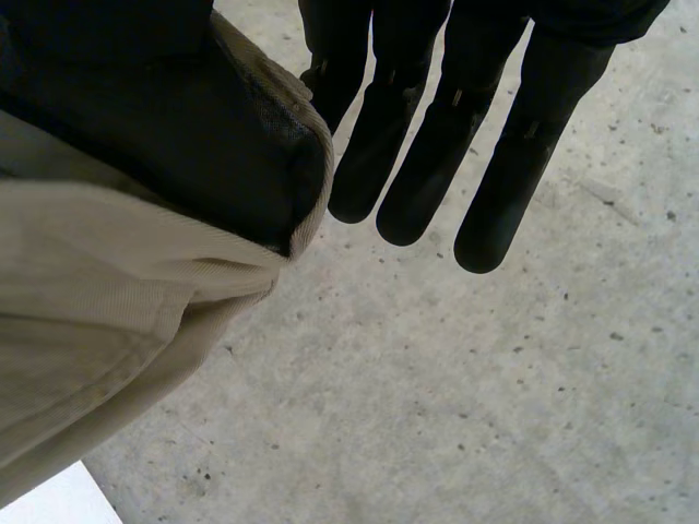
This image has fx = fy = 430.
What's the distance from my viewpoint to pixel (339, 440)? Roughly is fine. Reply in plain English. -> It's about 0.40 m away.
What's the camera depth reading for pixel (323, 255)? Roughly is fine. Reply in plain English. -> Depth: 0.46 m.
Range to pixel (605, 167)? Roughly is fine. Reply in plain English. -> Close to 0.48 m.
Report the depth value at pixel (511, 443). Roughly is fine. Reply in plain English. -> Somewhere near 0.39 m.
